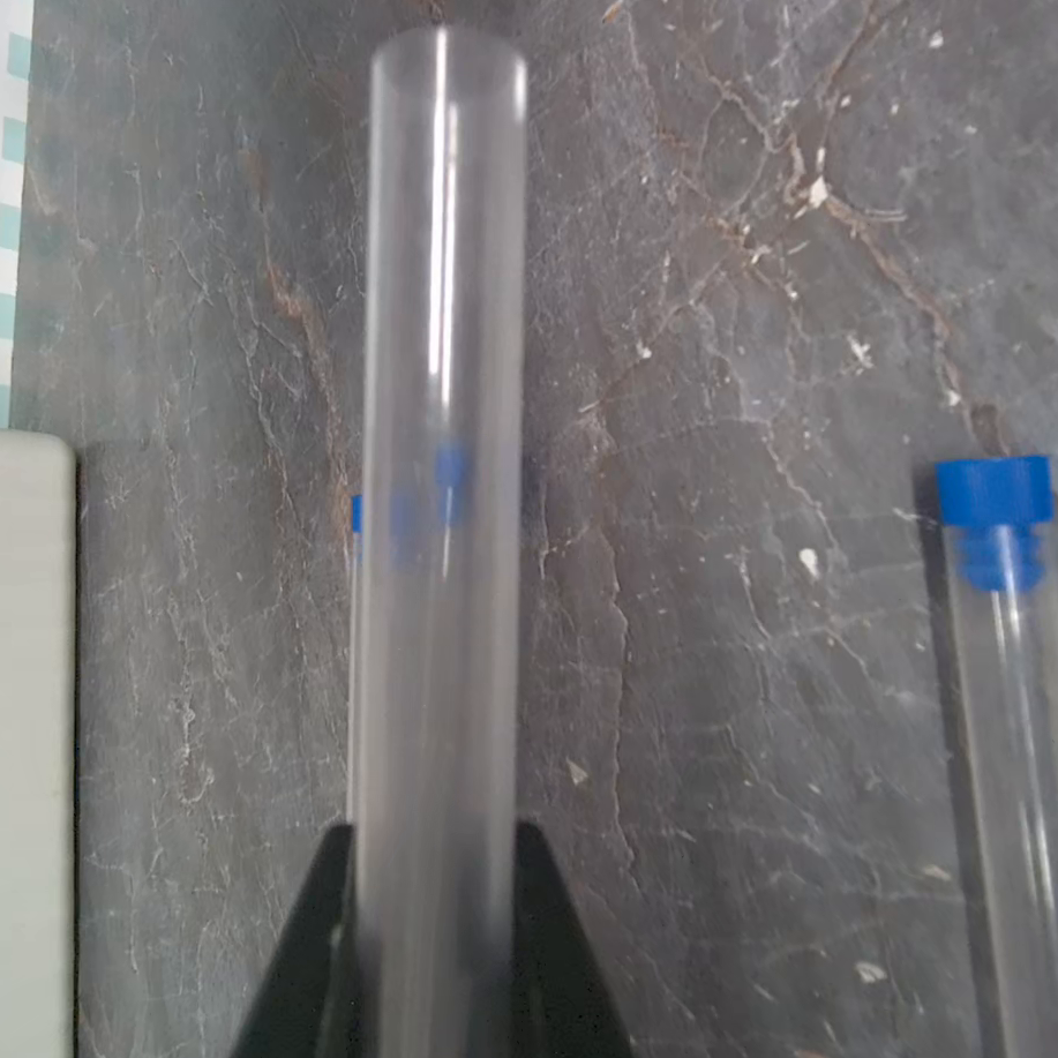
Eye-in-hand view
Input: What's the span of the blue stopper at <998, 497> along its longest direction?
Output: 0.8 inches.
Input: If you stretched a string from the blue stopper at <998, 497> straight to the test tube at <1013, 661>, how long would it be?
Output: 1.1 inches.
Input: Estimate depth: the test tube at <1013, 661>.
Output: 5.2 inches.
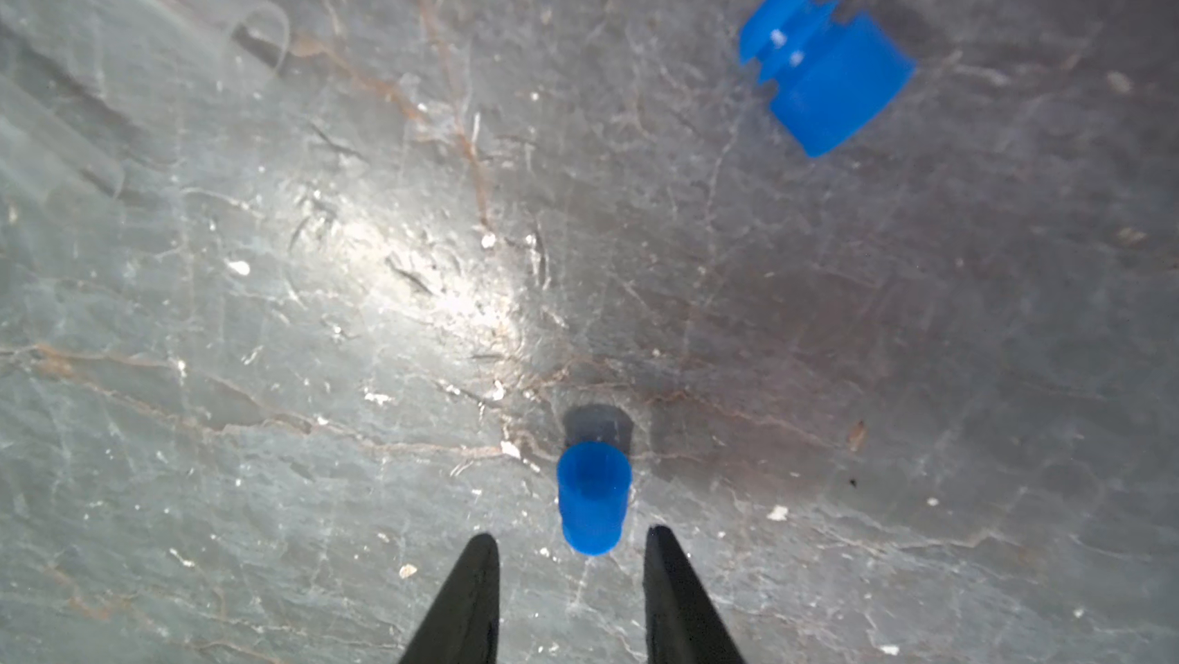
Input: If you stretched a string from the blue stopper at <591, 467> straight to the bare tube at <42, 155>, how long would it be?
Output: 5.2 inches.
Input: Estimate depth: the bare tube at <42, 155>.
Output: 3.9 inches.
